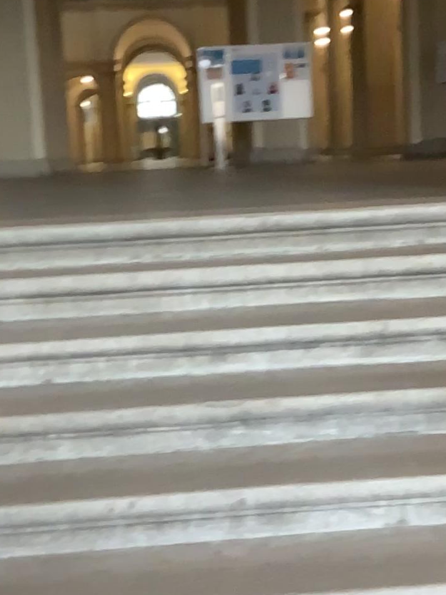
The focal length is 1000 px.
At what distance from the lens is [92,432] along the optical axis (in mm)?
2769

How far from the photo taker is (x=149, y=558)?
2389 mm

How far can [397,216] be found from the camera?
3.57 metres

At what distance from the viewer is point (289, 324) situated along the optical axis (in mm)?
3188

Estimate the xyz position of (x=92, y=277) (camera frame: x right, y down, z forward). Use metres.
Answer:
(-0.45, -0.07, 3.45)

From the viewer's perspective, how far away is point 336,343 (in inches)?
122

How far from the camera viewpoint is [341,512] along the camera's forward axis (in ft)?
8.28

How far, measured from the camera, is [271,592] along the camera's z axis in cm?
226

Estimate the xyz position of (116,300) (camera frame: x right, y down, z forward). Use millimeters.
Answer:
(-354, 11, 3337)

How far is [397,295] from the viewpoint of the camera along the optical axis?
3.29 metres

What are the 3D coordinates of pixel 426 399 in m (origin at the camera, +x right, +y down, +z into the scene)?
(0.58, 0.29, 2.87)

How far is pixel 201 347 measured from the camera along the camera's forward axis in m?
3.09
